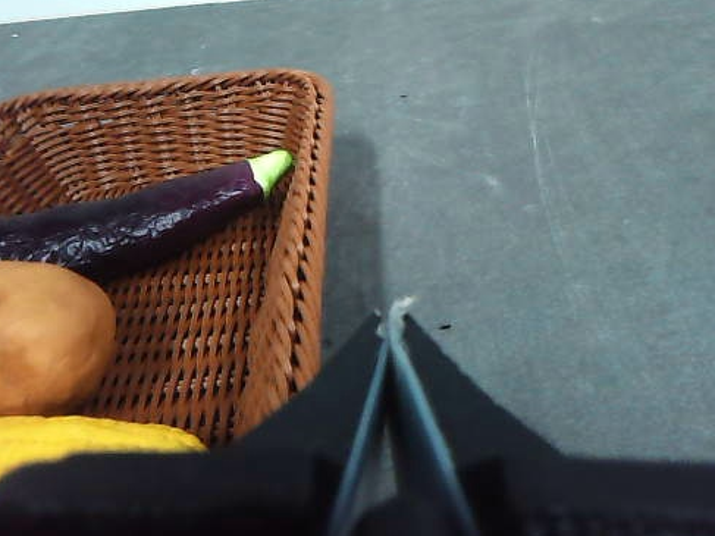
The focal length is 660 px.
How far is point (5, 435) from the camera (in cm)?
19.9
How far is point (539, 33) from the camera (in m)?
0.572
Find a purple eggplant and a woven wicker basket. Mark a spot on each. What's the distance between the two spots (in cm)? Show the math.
Purple eggplant: at (107, 238), depth ≈ 29.4 cm
Woven wicker basket: at (220, 322), depth ≈ 29.2 cm
Offset across the image ≈ 6.2 cm
Depth offset = 29.4 - 29.2 = 0.2 cm
Distance = √(offset across the image² + depth offset²) = √(6.2² + 0.2²) = 6.2 cm
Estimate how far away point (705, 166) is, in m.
0.380
